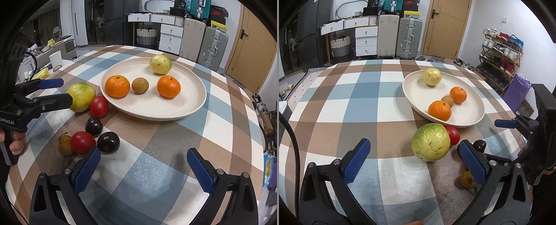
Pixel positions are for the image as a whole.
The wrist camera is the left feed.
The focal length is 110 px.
### How far is it from the small brown longan near (140, 85) over to the small brown fruit near (65, 145)?
(a) 16 cm
(b) 23 cm
(c) 11 cm
a

### Estimate the distance between the camera and the cream plate near (173, 110).
(a) 9 cm
(b) 18 cm
b

### What's the minimum gripper opening that fits around the small brown longan near (140, 85)?
(a) 5 cm
(b) 3 cm
b

### Let me know the depth of the small brown fruit near (65, 145).
(a) 6 cm
(b) 39 cm
(c) 21 cm
(d) 11 cm
d

